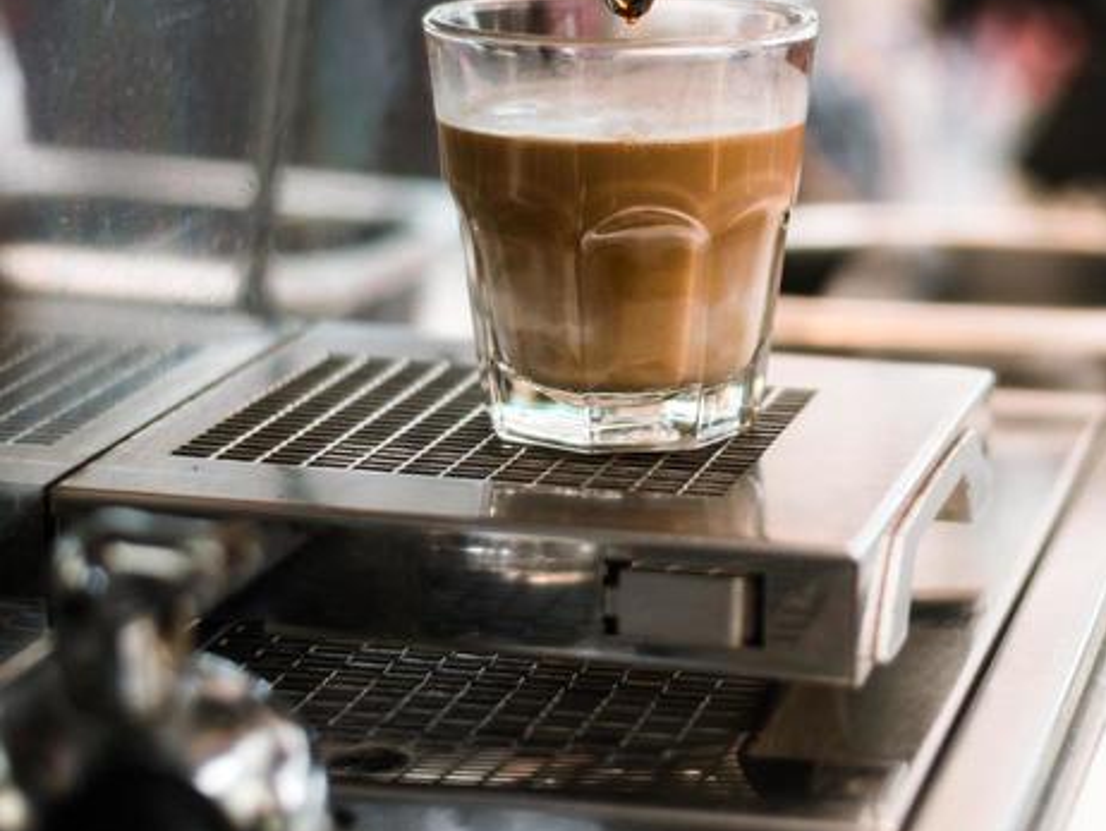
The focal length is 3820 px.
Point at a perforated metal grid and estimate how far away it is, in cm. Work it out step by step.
Location: (453, 434)
Edge pixels: (185, 444), (755, 463)
Size in pixels = sqrt((755 - 185)^2 + (463 - 444)^2) = 570 px
Actual size ≈ 11.9 cm
Depth = focal length * actual size / size in pixels = 3820 * 11.9 / 570 = 79.8 cm
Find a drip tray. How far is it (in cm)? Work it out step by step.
Location: (573, 523)
Edge pixels: (77, 472), (968, 516)
Size in pixels = sqrt((968 - 77)^2 + (516 - 472)^2) = 892 px
Actual size ≈ 17.6 cm
Depth = focal length * actual size / size in pixels = 3820 * 17.6 / 892 = 75.4 cm
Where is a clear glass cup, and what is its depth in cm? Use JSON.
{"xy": [621, 204], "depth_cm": 77.2}
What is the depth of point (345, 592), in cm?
75.5
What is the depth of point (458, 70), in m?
0.791
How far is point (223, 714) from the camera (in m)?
0.650
